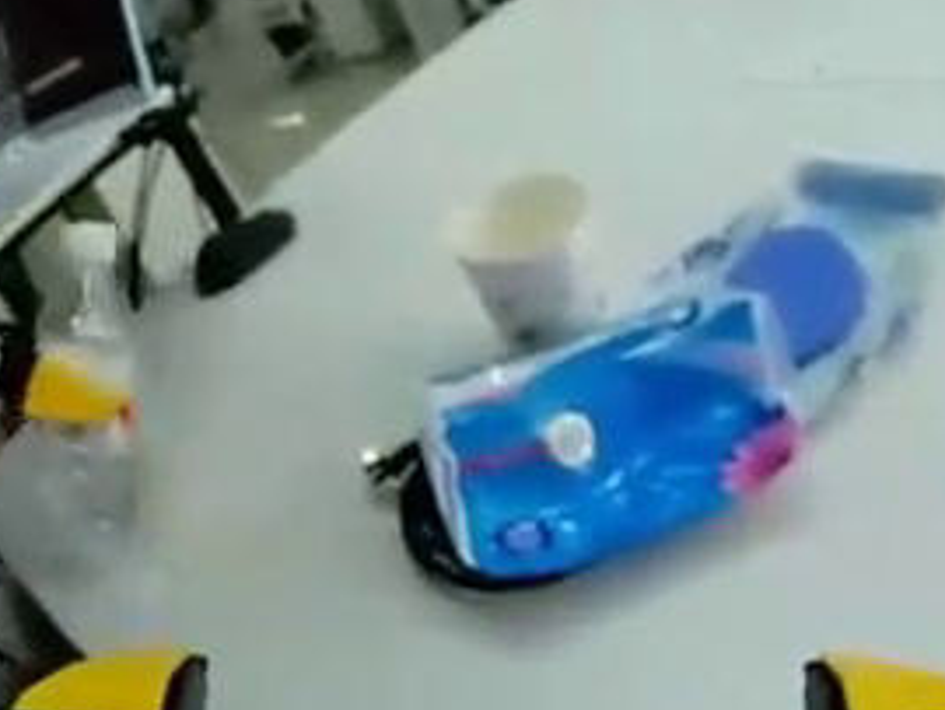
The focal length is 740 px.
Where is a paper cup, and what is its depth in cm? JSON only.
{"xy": [516, 281], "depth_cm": 31.2}
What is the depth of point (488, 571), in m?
0.243
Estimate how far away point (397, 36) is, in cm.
365.7
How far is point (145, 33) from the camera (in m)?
0.563
